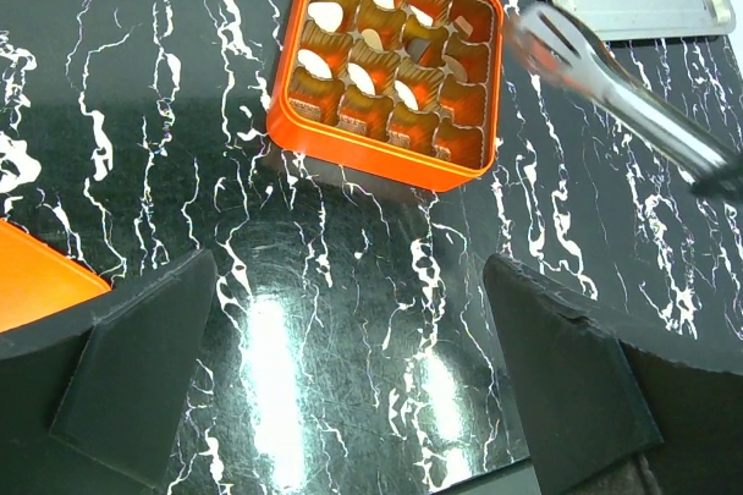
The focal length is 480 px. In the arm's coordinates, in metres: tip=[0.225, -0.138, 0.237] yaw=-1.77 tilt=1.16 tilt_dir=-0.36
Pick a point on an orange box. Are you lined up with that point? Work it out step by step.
Orange box: pixel (387, 78)
Going straight down, the gripper lands at: (240, 306)
Offset right in the picture ≈ 0.107 m
Offset up in the picture ≈ 0.197 m
Picture right, in the arm's axes = (cos(yaw), sin(yaw)) = (cos(-1.77), sin(-1.77)) = (-0.198, -0.980)
Picture up, in the arm's axes = (-sin(yaw), cos(yaw)) = (0.980, -0.198)
Move = offset right × picture right + offset up × picture up = 0.107 × (-0.198, -0.980) + 0.197 × (0.980, -0.198) = (0.172, -0.144) m
Goal = tip + move = (0.225, -0.138) + (0.172, -0.144) = (0.397, -0.282) m
Distance to move = √(0.172² + (-0.144)²) = 0.224 m
Lined up (within 0.02 m)? 0.224 ≥ 0.02, so no
